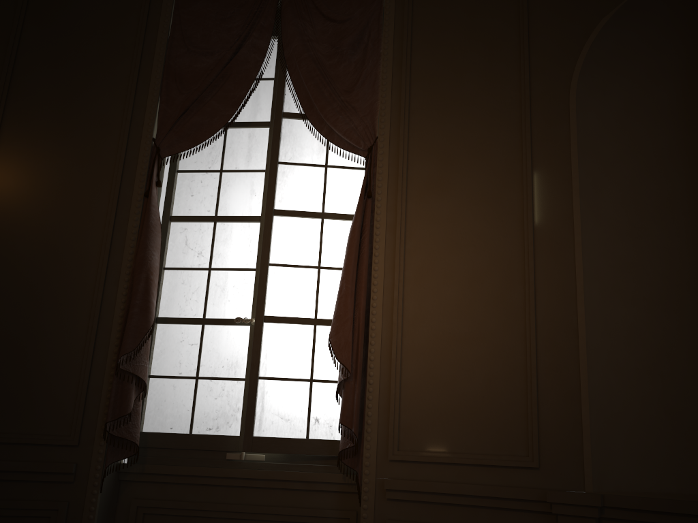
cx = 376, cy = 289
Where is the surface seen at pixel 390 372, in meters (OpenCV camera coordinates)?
(0.07, 0.41, 2.96)

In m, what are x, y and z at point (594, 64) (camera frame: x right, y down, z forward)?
(1.06, -1.10, 2.94)

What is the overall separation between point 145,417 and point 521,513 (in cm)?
205

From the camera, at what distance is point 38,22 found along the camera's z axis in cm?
350

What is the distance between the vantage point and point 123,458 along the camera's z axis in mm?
3109

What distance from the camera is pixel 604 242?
2.81 m

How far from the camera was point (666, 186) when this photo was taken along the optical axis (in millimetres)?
2918

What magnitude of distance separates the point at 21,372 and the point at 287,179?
67.9 inches

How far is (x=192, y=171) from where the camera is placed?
3686 mm

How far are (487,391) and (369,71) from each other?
192 centimetres

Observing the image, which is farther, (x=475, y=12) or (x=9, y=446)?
(x=475, y=12)

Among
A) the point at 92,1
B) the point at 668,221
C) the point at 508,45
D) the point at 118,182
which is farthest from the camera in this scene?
the point at 92,1

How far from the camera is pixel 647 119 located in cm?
302

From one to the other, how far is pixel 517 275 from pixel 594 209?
475mm

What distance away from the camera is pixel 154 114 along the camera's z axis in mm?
3503

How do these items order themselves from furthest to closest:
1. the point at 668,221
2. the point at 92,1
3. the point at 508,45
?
1. the point at 92,1
2. the point at 508,45
3. the point at 668,221

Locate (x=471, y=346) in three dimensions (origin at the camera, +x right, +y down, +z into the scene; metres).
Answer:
(0.44, 0.27, 2.84)

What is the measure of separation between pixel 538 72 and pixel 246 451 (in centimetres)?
242

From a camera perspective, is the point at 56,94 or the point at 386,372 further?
the point at 56,94

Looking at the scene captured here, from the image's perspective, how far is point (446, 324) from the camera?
2.92 m

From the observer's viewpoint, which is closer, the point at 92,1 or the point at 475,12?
the point at 475,12

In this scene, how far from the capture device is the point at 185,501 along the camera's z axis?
3189 mm

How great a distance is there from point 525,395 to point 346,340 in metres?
0.89
